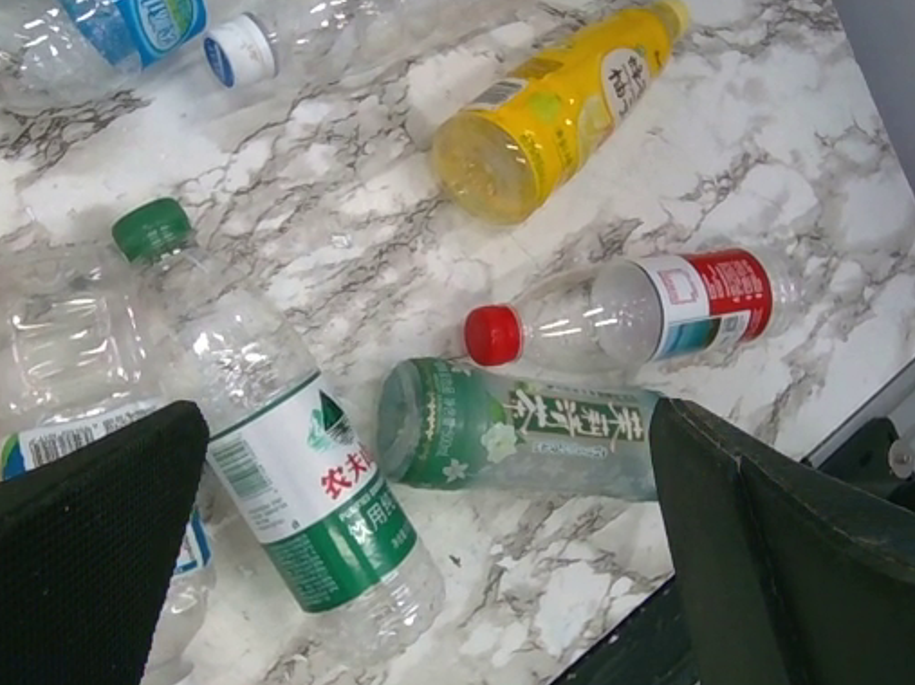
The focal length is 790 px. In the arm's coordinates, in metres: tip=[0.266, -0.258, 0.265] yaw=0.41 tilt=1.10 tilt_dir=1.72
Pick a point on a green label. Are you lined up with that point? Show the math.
Green label: at (352, 547)
Where the gripper would land, going straight down: (226, 435)
Gap right in the picture ~ 0.054 m
Gap up in the picture ~ -0.047 m
Picture right, in the arm's axes = (cos(yaw), sin(yaw)) = (cos(0.41), sin(0.41)) = (0.917, 0.399)
Picture up, in the arm's axes = (-sin(yaw), cos(yaw)) = (-0.399, 0.917)
Move = gap right * picture right + gap up * picture up = 0.054 * (0.917, 0.399) + (-0.047) * (-0.399, 0.917) = (0.068, -0.022) m
Goal = tip + move = (0.266, -0.258) + (0.068, -0.022) = (0.334, -0.280) m
Distance to move = sqrt(0.068**2 + (-0.022)**2) = 0.071 m
Lined up (within 0.02 m)? 0.071 >= 0.02, so no
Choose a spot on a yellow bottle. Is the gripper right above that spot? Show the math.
Yellow bottle: at (517, 141)
Where the gripper would land, going straight down: (226, 435)
Gap right in the picture ~ 0.132 m
Gap up in the picture ~ 0.145 m
Picture right, in the arm's axes = (cos(yaw), sin(yaw)) = (cos(0.41), sin(0.41)) = (0.917, 0.399)
Picture up, in the arm's axes = (-sin(yaw), cos(yaw)) = (-0.399, 0.917)
Move = gap right * picture right + gap up * picture up = 0.132 * (0.917, 0.399) + 0.145 * (-0.399, 0.917) = (0.063, 0.186) m
Goal = tip + move = (0.266, -0.258) + (0.063, 0.186) = (0.329, -0.072) m
Distance to move = sqrt(0.063**2 + 0.186**2) = 0.196 m
Lined up (within 0.02 m)? 0.196 >= 0.02, so no
